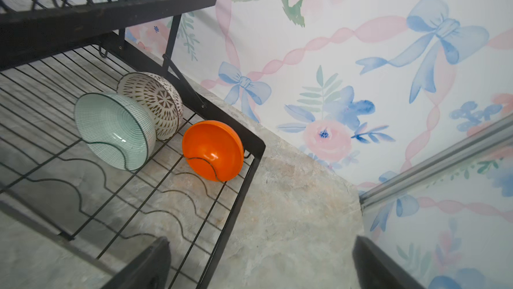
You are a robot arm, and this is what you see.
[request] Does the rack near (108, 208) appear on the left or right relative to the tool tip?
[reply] Left.
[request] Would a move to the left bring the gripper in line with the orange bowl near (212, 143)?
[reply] Yes.
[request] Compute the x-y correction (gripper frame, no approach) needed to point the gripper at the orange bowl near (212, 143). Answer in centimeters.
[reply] 9 cm to the left; 8 cm down.
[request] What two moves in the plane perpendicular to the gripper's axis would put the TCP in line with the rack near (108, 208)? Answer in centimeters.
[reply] 21 cm to the left; 12 cm down.
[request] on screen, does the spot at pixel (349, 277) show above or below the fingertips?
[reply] Below.
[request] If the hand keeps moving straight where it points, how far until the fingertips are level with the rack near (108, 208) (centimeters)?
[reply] 14 cm.
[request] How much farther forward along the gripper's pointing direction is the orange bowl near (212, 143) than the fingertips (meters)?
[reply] 0.25 m.
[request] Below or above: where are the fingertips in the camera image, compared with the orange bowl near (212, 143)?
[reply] Below.
